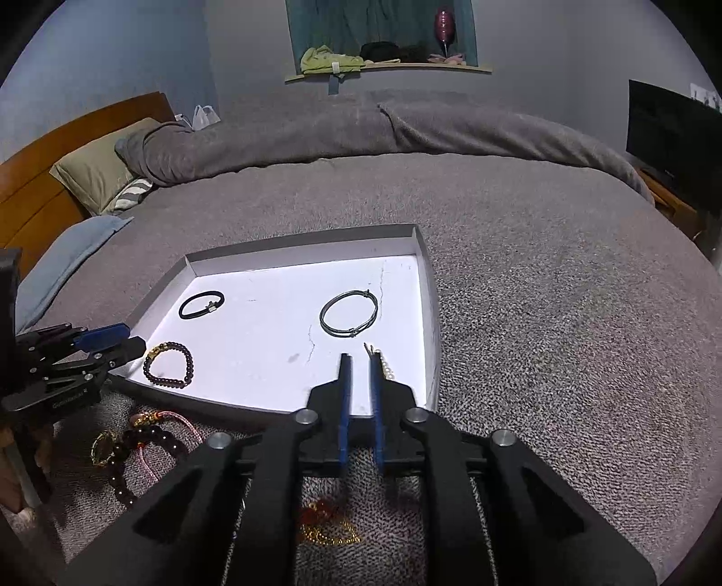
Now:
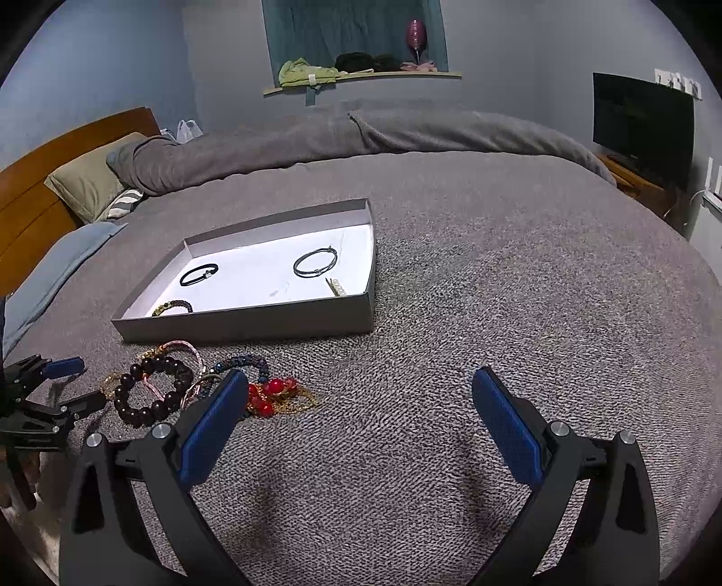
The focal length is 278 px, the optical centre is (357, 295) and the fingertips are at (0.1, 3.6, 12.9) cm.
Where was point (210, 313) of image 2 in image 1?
[212, 403]
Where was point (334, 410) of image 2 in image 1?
[380, 549]
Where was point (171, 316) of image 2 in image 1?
[167, 384]
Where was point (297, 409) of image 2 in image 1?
[334, 541]
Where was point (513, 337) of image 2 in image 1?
[588, 447]
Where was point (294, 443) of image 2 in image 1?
[332, 582]
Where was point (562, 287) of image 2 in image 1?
[634, 366]
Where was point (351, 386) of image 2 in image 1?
[403, 522]
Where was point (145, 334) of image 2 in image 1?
[139, 392]
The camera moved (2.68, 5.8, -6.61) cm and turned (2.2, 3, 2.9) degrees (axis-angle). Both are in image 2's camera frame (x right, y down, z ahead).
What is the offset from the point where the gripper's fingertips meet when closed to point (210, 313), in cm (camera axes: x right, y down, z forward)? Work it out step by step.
Match in image 1: (212, 403)
Lens distortion: too large to triangulate
Depth ≈ 19.6 cm
Right of the camera ≈ -11.5 cm
Down from the camera ≈ 1.4 cm
From the fingertips = (right, down, depth) − fingertips = (-11.5, 1.4, 19.6) − (0.1, 3.6, 12.9) = (-11.6, -2.2, 6.7) cm
Between the fingers? no
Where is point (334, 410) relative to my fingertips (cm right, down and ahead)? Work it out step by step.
Match in image 1: (380, 549)
Lens distortion: too large to triangulate
Depth ≈ 15.5 cm
Right of the camera ≈ -1.4 cm
Down from the camera ≈ 6.8 cm
From the fingertips = (right, down, depth) − fingertips = (-1.4, 6.8, 15.5) − (0.1, 3.6, 12.9) = (-1.5, 3.2, 2.6) cm
Between the fingers? no
